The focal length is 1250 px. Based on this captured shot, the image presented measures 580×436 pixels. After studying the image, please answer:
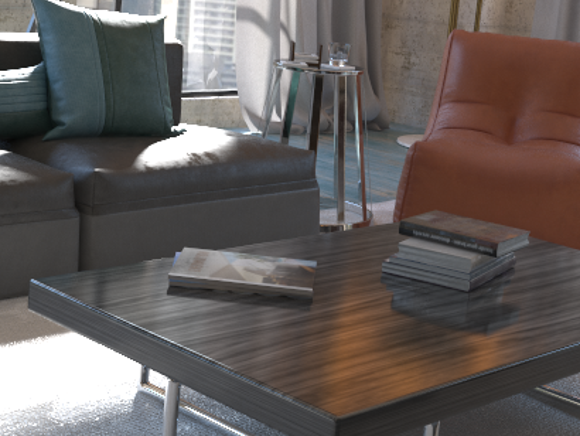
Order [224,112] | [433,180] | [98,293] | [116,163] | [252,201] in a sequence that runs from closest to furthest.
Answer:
[98,293], [116,163], [252,201], [433,180], [224,112]

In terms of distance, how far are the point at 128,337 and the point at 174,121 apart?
2190mm

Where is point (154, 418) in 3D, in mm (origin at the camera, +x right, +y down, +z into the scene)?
(-303, 445, 2845)

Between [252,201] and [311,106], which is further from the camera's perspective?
[311,106]

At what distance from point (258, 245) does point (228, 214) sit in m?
0.95

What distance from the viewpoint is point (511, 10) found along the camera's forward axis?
7748 mm

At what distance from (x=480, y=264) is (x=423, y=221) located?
0.19 m

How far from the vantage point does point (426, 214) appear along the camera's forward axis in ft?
10.5

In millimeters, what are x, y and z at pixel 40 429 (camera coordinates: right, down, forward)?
(-537, 452, 2725)

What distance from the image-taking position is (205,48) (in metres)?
6.86

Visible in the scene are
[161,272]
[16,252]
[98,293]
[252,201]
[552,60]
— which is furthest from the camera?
[552,60]

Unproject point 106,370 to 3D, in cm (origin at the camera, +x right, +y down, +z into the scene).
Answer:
(-45, 37, 310)

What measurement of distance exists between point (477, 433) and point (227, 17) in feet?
14.3

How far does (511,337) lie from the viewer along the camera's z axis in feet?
8.70

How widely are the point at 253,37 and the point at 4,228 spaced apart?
350 centimetres

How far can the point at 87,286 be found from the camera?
8.88 ft

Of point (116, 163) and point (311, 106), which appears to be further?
point (311, 106)

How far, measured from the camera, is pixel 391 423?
2.24 m

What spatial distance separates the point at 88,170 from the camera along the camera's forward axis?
3748mm

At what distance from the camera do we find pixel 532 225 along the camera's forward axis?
472 cm

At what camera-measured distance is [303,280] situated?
2828mm

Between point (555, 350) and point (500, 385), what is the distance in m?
0.19

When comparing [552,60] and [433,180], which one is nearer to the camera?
[433,180]
